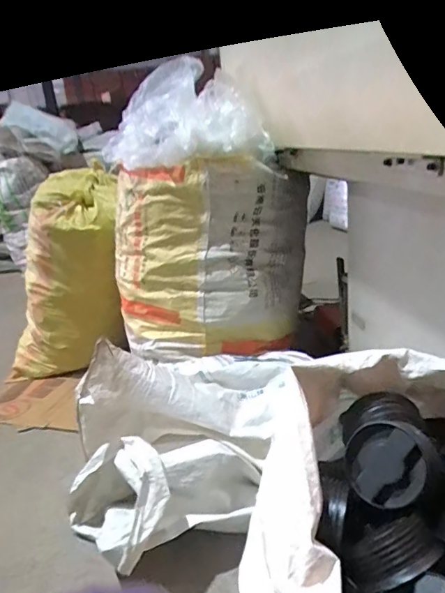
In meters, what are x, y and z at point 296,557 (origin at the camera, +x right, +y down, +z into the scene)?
(0.054, 0.191, 0.334)

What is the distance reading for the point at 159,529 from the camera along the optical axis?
90.9 cm

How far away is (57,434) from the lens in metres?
1.507

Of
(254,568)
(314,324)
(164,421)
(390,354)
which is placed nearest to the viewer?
(254,568)

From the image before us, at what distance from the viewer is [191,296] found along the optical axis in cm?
126.7

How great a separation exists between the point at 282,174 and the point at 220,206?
0.193 metres

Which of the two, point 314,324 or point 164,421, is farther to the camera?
point 314,324

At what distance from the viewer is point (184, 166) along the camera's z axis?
1117 mm

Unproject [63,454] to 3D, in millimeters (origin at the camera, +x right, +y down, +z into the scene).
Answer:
(-473, 471, 1362)

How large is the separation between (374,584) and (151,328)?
106.6 cm

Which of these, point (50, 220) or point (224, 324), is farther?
point (50, 220)

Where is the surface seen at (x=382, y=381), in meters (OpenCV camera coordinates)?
(0.163, 0.087, 0.465)

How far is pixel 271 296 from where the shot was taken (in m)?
1.302

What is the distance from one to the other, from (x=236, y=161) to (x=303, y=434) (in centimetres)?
86.9

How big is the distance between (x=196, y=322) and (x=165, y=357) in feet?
0.515

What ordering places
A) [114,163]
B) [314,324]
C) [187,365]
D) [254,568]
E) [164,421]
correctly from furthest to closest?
1. [314,324]
2. [114,163]
3. [187,365]
4. [164,421]
5. [254,568]

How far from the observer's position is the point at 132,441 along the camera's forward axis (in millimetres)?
988

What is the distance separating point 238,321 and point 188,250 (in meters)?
0.247

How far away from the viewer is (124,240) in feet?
4.459

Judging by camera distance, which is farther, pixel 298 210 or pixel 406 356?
pixel 298 210

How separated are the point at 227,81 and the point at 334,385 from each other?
94.0 cm

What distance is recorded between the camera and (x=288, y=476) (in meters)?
0.381

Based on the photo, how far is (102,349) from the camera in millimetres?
987
